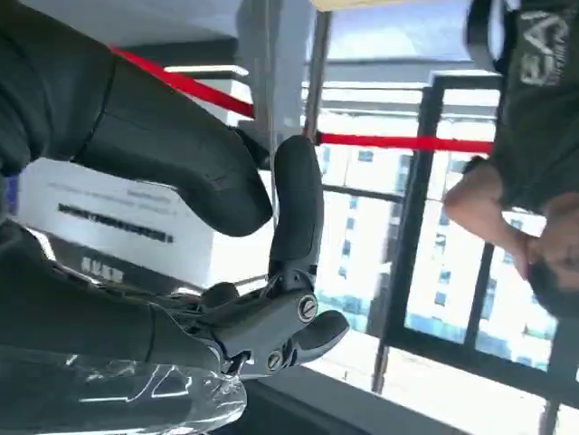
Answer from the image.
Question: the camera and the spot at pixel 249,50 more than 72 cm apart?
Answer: yes

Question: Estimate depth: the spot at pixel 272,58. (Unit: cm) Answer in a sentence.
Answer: From the viewpoint of this photo, the spot at pixel 272,58 is 129.1 cm away.

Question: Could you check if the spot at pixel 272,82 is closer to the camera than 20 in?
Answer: no

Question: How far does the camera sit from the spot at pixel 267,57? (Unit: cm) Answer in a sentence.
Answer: The estimated depth of the spot at pixel 267,57 from the camera is 125.3 cm.

